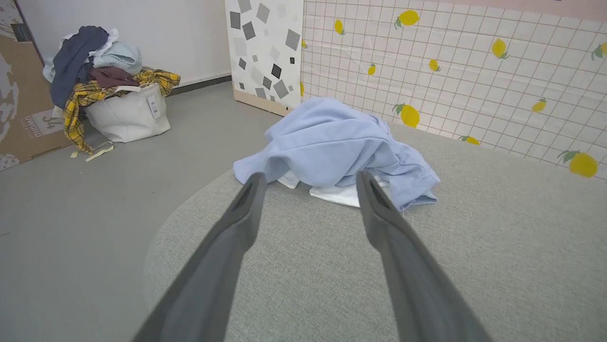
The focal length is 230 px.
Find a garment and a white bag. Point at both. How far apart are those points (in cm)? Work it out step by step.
Garment: at (332, 144), depth ≈ 26.9 cm
White bag: at (130, 115), depth ≈ 101.9 cm
Gap across the image ≈ 82.7 cm
Depth gap = 101.9 - 26.9 = 75.0 cm
Distance = sqrt(gap across the image^2 + depth gap^2) = sqrt(82.7^2 + 75.0^2) = 111.6 cm
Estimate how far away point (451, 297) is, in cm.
5.3
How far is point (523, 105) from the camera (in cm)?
74.3
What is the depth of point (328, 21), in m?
0.976
